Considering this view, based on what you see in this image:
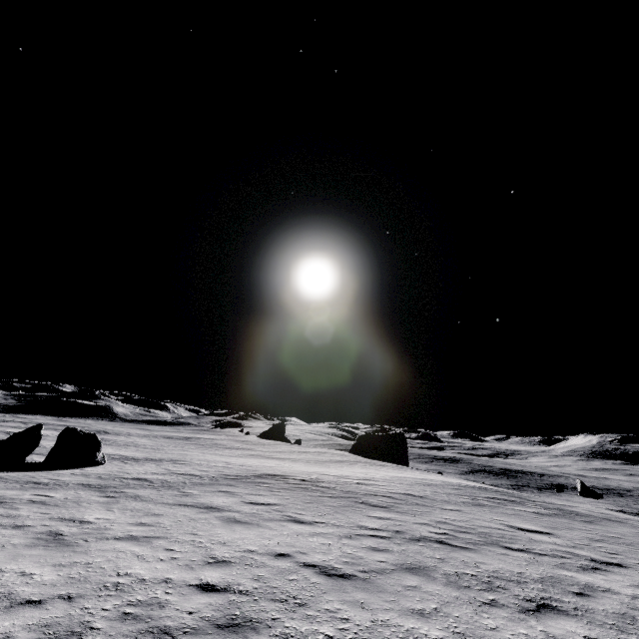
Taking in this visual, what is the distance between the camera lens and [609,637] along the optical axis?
187 inches

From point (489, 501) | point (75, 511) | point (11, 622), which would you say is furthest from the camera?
point (489, 501)

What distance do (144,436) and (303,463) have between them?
138 feet

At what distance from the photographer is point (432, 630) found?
4.48m

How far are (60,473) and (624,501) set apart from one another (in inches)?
4142

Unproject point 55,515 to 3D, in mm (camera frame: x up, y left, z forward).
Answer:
(-4994, 6722, 8133)

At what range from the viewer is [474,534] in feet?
32.2

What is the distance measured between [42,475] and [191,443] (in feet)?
146

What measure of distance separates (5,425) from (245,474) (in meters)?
64.1

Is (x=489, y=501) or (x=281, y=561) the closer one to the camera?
(x=281, y=561)

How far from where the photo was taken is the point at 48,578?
488cm

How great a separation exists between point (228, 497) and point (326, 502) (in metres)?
3.78

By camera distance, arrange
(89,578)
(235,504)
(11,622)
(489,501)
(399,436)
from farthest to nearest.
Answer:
(399,436) → (489,501) → (235,504) → (89,578) → (11,622)

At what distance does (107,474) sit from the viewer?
16.4m

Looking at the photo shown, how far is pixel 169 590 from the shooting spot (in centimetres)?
486

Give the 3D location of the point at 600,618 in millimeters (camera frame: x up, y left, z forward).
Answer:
(-4972, -4673, 5312)

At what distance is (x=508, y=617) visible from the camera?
5.05m

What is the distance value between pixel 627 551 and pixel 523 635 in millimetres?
9642

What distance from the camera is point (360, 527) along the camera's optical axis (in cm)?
922

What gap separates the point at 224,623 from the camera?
4.16 meters

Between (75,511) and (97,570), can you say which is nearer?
(97,570)

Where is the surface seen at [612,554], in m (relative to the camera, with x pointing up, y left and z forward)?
(-7.09, -8.84, 9.64)
